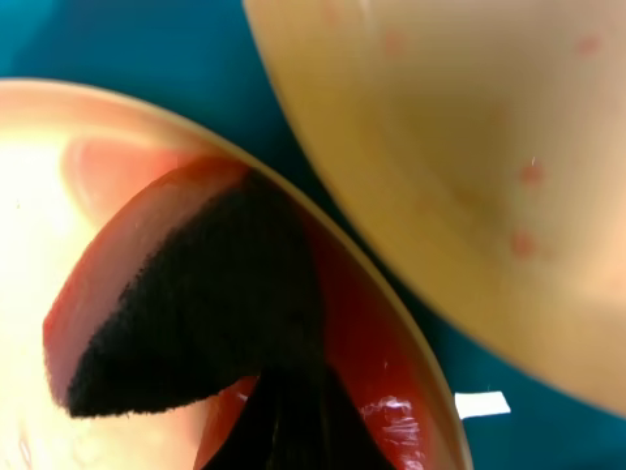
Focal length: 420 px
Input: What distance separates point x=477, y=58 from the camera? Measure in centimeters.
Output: Approximately 8.2 cm.
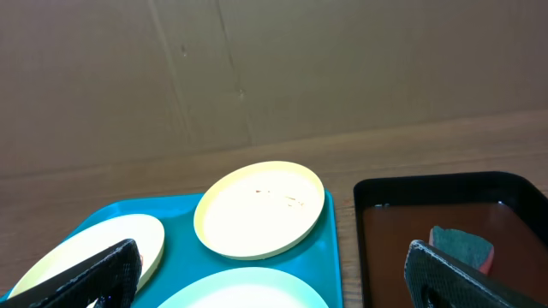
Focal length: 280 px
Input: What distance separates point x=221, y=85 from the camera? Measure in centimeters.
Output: Approximately 60.6 cm.
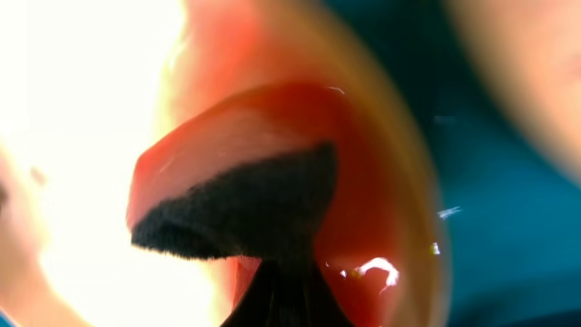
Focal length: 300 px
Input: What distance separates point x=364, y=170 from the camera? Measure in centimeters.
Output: Approximately 9.0 cm.
